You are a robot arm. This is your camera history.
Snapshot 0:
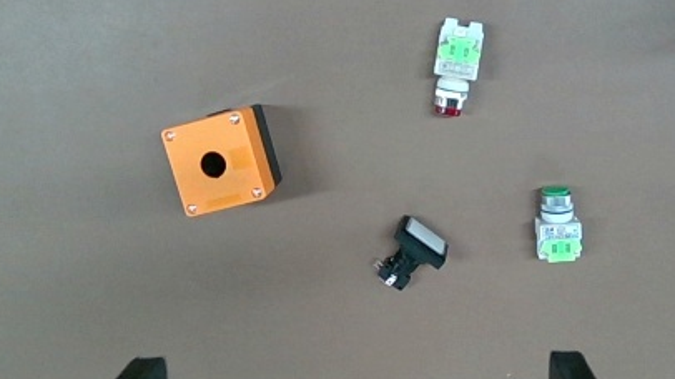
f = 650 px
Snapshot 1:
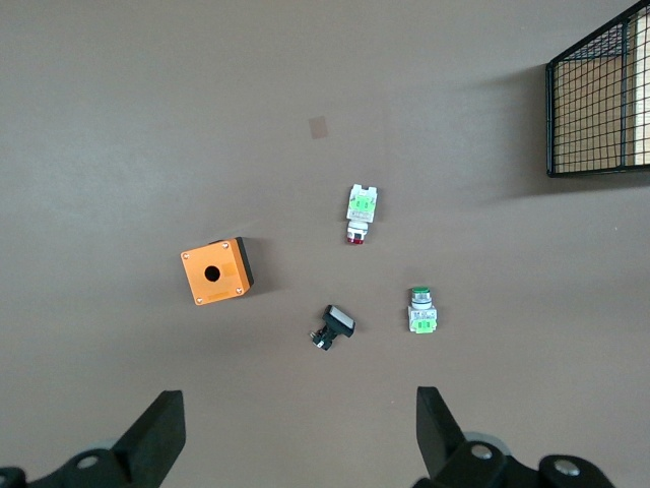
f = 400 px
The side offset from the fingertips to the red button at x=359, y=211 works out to 5 cm to the right.
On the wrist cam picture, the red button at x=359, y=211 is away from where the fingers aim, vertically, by 8 cm up.
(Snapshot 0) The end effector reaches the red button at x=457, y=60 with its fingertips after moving 6 cm to the right, 8 cm up and 40 cm forward.
